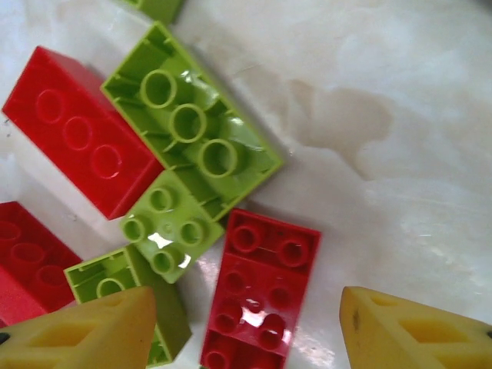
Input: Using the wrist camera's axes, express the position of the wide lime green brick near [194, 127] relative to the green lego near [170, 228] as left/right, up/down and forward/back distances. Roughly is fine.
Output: Right 9 mm, up 37 mm, back 1 mm
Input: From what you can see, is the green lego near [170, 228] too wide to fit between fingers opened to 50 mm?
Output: No
